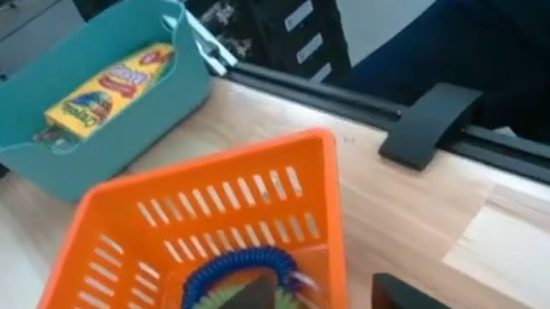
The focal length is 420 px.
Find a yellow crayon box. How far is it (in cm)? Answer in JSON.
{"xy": [111, 85], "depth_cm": 30.0}
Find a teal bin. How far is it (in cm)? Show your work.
Pixel: (65, 154)
Opposite edges: (13, 170), (190, 14)
Size in the image = √((190 − 13)² + (170 − 14)²) = 236 px
Actual size ≈ 14.8 cm
Depth = focal length × actual size ÷ size in the image = 420 × 14.8 ÷ 236 = 26.3 cm
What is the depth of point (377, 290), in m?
0.102
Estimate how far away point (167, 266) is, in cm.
20.9
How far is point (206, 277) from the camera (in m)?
0.194
